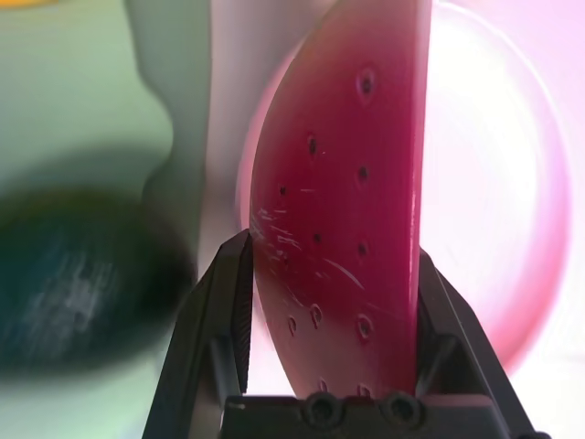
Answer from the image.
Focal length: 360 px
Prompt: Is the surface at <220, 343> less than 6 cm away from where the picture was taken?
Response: No.

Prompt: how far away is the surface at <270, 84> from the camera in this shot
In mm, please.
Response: 158

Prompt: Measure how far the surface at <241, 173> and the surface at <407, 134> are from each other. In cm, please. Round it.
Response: 10

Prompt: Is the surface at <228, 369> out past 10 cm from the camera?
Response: No.

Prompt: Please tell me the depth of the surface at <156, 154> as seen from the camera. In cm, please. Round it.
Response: 14

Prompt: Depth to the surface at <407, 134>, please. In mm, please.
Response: 68

